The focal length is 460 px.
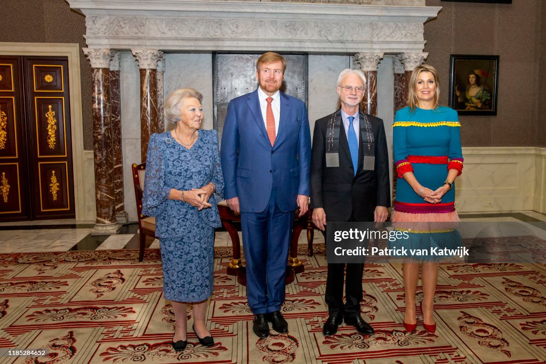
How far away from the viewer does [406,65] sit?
22.5ft

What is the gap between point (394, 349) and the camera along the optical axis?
2984mm

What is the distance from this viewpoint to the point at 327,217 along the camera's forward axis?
10.1ft

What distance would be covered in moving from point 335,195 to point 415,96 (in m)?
0.84

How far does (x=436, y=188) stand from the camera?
10.0 feet

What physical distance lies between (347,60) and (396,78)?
83 cm

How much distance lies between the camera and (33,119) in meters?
7.22

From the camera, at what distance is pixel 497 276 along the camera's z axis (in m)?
4.46

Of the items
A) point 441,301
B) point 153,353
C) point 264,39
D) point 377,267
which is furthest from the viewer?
point 264,39

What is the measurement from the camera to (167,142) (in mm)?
2885

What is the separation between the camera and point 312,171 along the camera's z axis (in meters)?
3.13

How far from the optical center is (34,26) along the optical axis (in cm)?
700

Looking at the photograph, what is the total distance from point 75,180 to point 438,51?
621cm

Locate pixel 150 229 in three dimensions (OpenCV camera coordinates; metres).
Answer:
(-1.30, 0.51, 4.86)

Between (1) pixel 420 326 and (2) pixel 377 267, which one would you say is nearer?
(1) pixel 420 326

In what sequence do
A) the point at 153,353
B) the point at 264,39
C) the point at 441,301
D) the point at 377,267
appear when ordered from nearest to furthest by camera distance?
the point at 153,353
the point at 441,301
the point at 377,267
the point at 264,39

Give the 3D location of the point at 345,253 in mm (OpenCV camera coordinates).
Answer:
(495, 489, 3121)

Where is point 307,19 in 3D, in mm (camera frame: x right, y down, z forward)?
(495, -2334, 6613)

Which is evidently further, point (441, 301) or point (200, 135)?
point (441, 301)

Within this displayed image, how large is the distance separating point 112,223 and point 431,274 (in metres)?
4.97

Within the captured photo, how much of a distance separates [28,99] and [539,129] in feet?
27.4

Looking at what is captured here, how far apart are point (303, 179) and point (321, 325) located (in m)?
1.09

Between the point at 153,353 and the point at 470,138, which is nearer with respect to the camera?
the point at 153,353
